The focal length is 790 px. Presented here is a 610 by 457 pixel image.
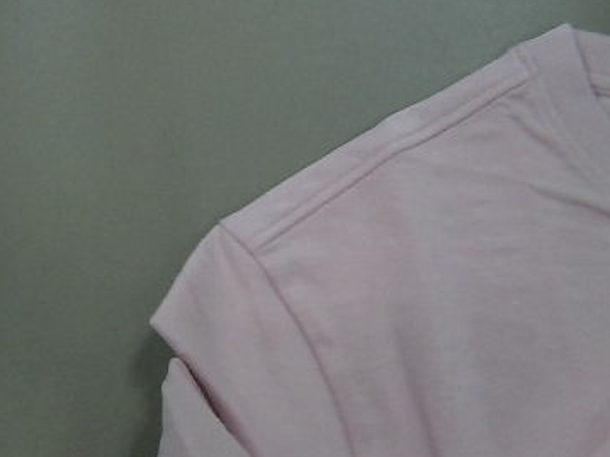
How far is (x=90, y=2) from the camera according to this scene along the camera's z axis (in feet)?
0.99

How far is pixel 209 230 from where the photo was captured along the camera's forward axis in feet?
0.91

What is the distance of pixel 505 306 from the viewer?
27.3cm

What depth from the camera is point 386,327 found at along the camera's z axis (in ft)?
0.88

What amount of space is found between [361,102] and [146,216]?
9.0 cm

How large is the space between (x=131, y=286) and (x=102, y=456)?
5.5cm

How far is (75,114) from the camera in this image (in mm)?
286

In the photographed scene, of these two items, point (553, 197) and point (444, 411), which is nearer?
point (444, 411)

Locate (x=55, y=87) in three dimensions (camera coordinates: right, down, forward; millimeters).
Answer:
(-94, -53, 289)

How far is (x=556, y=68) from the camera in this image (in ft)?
0.99

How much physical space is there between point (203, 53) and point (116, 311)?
0.10 metres

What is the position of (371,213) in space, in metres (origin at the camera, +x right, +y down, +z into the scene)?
(0.023, -0.005, 0.280)

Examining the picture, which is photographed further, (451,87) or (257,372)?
(451,87)

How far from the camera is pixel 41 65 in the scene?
0.957 ft

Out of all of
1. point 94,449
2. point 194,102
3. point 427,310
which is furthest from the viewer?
point 194,102

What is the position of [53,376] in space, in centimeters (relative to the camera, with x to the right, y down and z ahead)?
(-8.2, 4.8, 25.6)

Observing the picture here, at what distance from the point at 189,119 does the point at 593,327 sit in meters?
0.16

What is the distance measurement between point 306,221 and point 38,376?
0.10 metres

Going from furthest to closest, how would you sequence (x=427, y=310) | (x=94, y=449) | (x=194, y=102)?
1. (x=194, y=102)
2. (x=427, y=310)
3. (x=94, y=449)

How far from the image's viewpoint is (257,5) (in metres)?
0.31

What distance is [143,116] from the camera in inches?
11.33

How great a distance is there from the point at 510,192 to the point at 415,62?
0.202ft
